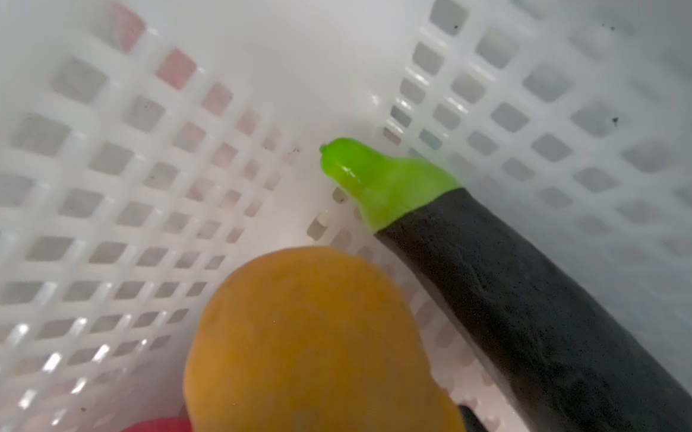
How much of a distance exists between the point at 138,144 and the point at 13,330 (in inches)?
1.82

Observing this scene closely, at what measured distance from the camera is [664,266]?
8.9 cm

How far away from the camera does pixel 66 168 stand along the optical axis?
7.1 cm

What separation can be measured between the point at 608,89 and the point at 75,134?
0.088 m

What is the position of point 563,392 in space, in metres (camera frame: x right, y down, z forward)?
(0.053, 0.040, 0.101)

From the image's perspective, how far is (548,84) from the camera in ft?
0.230

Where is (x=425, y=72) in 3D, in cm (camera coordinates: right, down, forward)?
(1.8, -3.0, 8.8)

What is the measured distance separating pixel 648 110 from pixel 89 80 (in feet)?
0.289

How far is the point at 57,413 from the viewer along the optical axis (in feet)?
0.374

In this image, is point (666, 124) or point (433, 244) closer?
point (666, 124)

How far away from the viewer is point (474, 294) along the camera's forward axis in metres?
0.109

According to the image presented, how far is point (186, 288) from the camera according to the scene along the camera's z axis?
12.7 centimetres

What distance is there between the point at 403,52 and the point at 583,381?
8.5 cm

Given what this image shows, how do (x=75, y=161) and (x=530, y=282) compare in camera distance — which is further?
(x=530, y=282)

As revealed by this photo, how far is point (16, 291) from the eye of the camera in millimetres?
79

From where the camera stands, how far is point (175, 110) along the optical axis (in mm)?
81

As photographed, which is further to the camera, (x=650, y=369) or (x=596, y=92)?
(x=650, y=369)

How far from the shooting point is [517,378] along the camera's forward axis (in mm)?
106

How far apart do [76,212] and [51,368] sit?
4.7cm

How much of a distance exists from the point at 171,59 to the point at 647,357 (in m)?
0.128

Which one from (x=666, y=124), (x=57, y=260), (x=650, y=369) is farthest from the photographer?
(x=650, y=369)

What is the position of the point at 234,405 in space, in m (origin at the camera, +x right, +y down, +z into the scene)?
(-0.019, 0.029, 0.068)

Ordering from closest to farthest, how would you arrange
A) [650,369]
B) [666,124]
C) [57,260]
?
[666,124] → [57,260] → [650,369]
